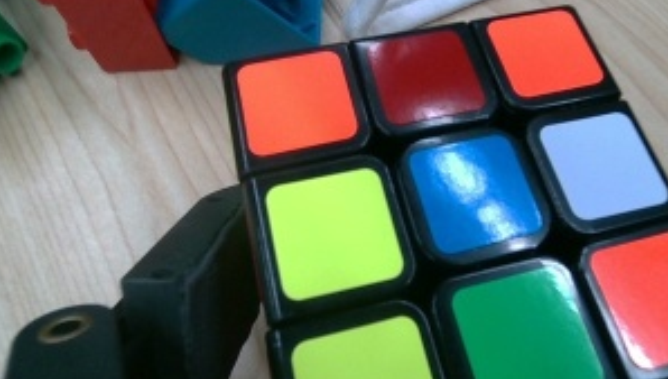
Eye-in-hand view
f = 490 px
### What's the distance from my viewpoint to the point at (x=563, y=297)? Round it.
about 2 in

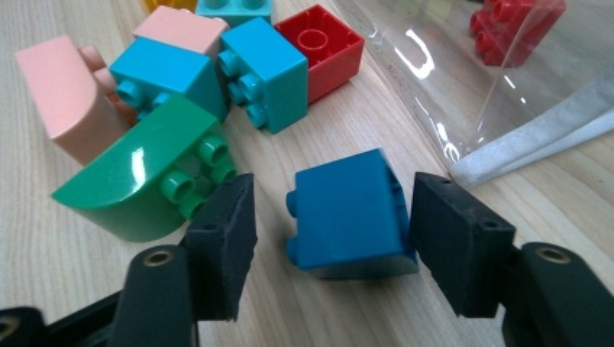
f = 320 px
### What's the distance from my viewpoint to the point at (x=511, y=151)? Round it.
about 4 in

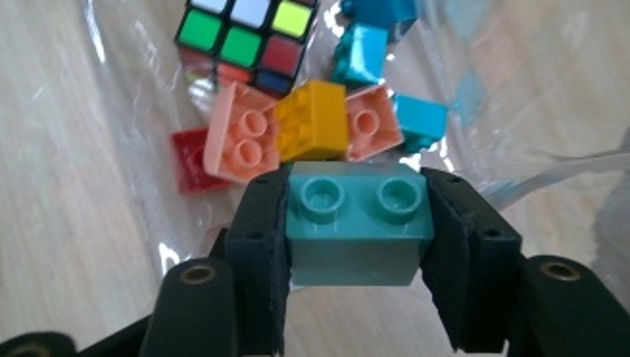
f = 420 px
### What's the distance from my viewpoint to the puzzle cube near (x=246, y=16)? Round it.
about 7 in

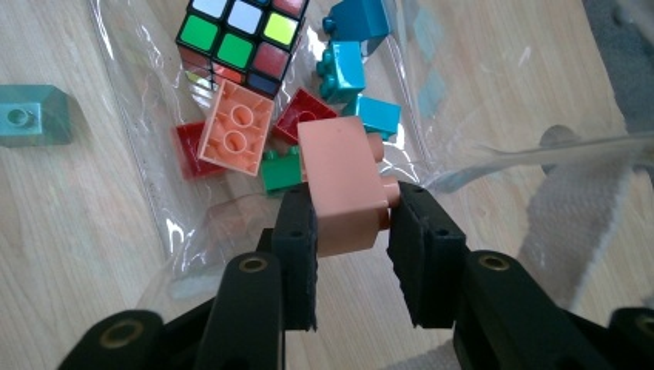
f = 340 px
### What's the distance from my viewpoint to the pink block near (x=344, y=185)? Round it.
about 4 in

